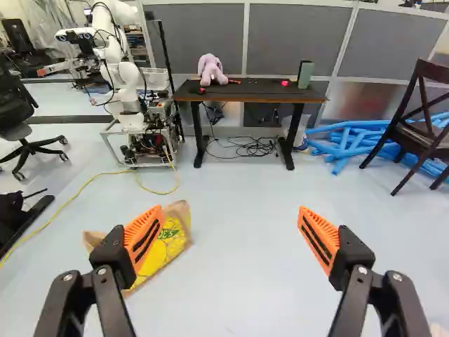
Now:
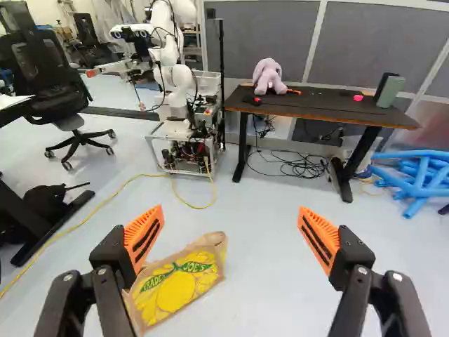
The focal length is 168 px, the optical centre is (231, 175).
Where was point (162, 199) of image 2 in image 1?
[128, 192]
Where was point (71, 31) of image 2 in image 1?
[1, 39]
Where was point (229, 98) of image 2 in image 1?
[177, 91]
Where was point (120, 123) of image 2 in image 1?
[70, 129]
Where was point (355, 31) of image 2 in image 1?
[276, 28]
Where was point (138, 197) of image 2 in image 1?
[102, 194]
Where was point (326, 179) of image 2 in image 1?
[274, 155]
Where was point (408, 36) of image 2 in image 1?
[318, 30]
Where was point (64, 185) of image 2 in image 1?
[21, 192]
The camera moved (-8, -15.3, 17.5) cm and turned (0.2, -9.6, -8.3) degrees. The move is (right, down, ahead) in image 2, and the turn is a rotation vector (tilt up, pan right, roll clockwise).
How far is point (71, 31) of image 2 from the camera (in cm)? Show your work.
In image 1: (1, 39)
Lens distortion: too large to triangulate
Depth: about 528.5 cm
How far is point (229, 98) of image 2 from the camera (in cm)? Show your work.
In image 1: (177, 91)
Lens distortion: small
Without the rotation = (177, 91) rotated by (-0.2, 9.6, 8.3) degrees = (219, 90)
Disparity in x = 219 - 229 = -10 px
Pixels from centre = 219 - 231 = -12 px
Depth = (focal length * move right - pixels from centre * move ahead) / disparity = (168 * (-8) - (-12) * 17.5) / (-10) = (-1344 - (-210)) / (-10) = -1134 / (-10) = 113.4 cm
